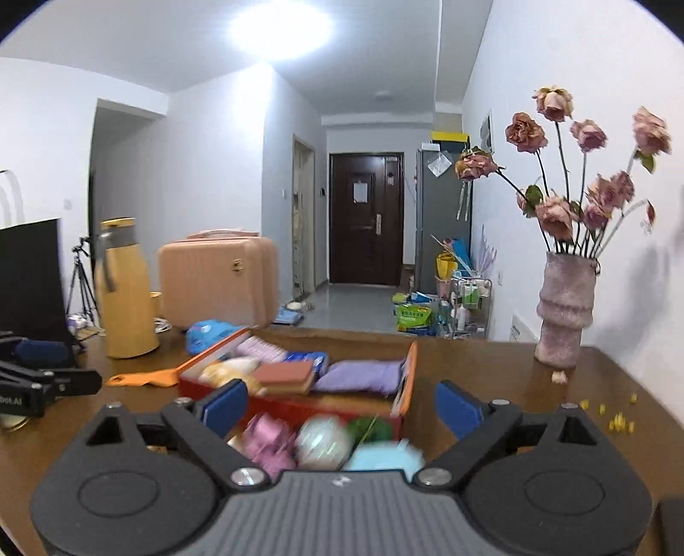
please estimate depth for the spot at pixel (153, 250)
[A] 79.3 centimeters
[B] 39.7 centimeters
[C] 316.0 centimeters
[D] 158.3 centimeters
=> C
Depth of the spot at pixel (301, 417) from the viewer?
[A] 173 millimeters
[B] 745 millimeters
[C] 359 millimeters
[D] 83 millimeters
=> C
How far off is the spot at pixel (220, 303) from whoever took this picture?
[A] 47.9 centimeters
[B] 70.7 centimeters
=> B
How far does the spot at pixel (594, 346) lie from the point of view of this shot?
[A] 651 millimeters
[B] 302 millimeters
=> A
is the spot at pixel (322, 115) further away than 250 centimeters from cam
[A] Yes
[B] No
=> A
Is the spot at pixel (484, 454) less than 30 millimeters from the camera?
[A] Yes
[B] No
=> B
